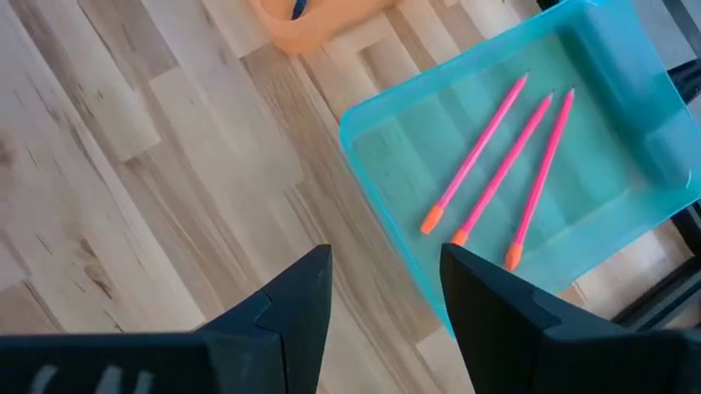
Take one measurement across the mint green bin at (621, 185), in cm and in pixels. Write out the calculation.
Physical size: about 25.7 cm
Edge pixels: (388, 233), (674, 90)
Size in the image = sqrt((674 - 388)^2 + (233 - 90)^2) = 320 px
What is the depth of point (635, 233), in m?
0.30
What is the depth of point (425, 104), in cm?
32.1
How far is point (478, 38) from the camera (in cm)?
33.4
